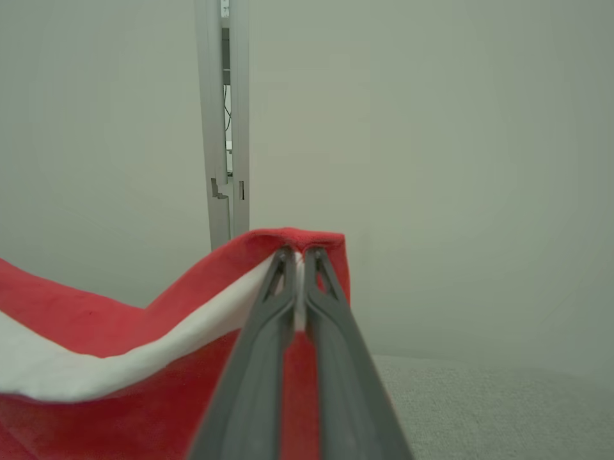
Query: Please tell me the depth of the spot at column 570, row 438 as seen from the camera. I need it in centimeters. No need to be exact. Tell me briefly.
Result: The spot at column 570, row 438 appears at a camera distance of 31 cm.
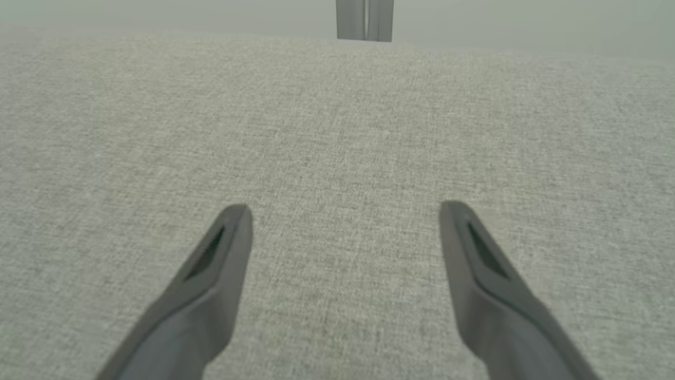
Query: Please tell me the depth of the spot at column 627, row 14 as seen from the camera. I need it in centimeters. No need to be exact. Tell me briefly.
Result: The spot at column 627, row 14 appears at a camera distance of 54 cm.
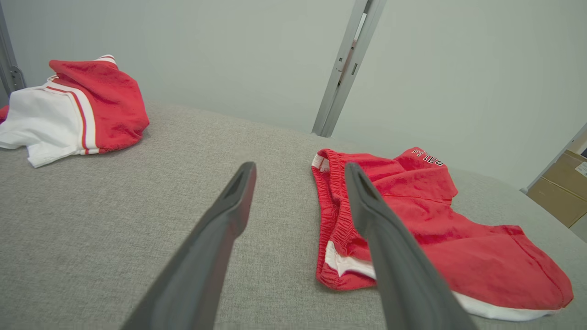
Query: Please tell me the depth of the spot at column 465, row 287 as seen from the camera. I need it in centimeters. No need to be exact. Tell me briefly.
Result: The spot at column 465, row 287 appears at a camera distance of 22 cm.
